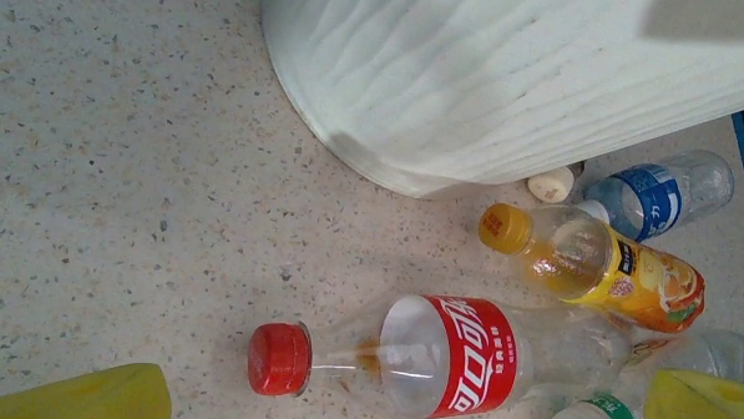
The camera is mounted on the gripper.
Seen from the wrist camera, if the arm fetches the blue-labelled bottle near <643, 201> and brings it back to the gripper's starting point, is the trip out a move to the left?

no

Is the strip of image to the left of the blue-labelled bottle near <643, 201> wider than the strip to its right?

yes

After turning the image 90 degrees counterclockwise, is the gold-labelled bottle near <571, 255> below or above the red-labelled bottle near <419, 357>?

above

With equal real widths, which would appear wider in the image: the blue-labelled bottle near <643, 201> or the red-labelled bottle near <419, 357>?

the red-labelled bottle

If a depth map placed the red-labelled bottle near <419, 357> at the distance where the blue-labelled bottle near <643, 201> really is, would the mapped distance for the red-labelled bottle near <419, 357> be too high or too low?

too high

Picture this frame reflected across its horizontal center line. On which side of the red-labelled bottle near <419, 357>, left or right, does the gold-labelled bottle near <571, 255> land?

right

